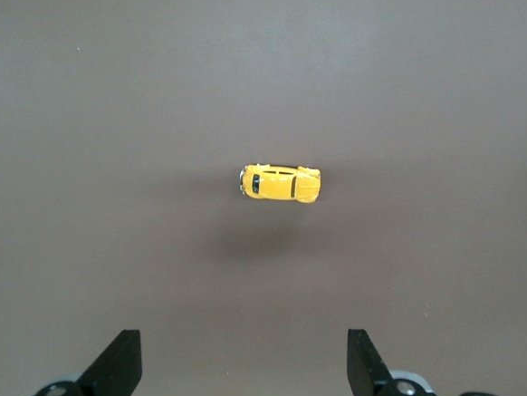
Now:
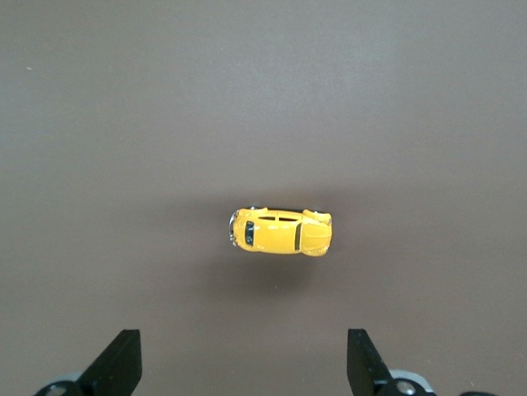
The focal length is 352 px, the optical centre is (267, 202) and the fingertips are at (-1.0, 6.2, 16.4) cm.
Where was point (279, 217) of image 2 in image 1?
[279, 172]
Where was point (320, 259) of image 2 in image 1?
[311, 206]
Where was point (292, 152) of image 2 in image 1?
[290, 120]
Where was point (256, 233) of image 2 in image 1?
[261, 184]
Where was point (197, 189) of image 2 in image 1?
[213, 151]
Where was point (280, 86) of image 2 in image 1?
[281, 66]
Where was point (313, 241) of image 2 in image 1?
[305, 190]
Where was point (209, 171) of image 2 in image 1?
[223, 136]
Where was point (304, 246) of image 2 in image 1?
[298, 194]
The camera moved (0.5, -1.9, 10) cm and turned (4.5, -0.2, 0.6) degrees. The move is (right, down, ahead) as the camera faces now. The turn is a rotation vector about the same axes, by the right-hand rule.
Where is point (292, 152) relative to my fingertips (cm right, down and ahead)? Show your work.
Same point in image 1: (290, 120)
Lens distortion: small
Without the rotation = (290, 120) rotated by (-4.5, 0.2, -0.6) degrees = (290, 148)
Disparity in y = 148 - 152 = -4 px, too small to triangulate
Depth by eye ≈ 37.0 cm
Right of the camera = (x - centre x) · depth / focal length = (292 - 267) · 37.0 / 352 = 2.6 cm
Down from the camera = (y - centre y) · depth / focal length = (152 - 202) · 37.0 / 352 = -5.3 cm
Offset = (right, down, depth) - fingertips = (2.6, -5.3, 37.0) - (-1.0, 6.2, 16.4) = (3.6, -11.5, 20.6) cm
Would the fingertips close on that exact spot? no
